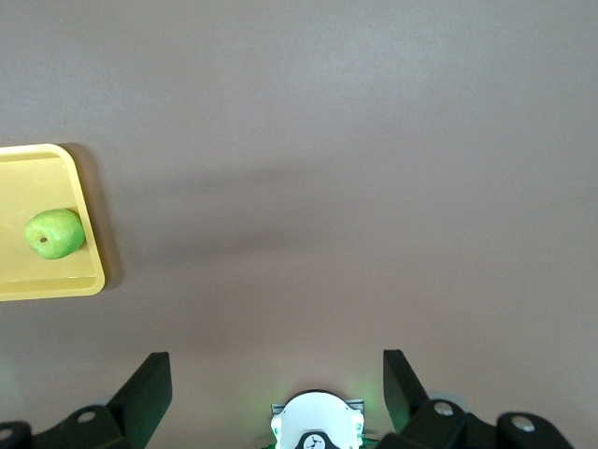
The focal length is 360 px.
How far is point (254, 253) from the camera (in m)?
0.635
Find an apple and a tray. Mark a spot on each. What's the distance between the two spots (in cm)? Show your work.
Apple: at (55, 233), depth ≈ 56.2 cm
Tray: at (47, 282), depth ≈ 65.6 cm
Offset in the image plane ≈ 12.1 cm
Depth offset = 65.6 - 56.2 = 9.4 cm
Total distance = sqrt(offset in the image plane^2 + depth offset^2) = sqrt(12.1^2 + 9.4^2) = 15.3 cm
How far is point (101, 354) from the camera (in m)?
0.719
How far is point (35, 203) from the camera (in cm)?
61.4
